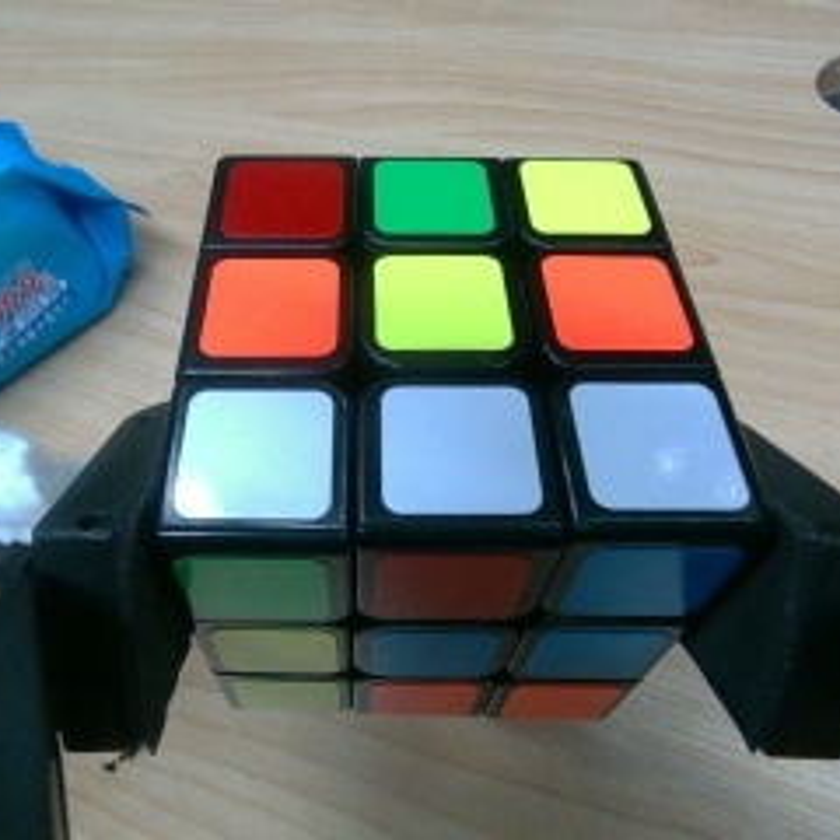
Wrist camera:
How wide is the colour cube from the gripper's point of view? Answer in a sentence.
That'd be about 56 mm.
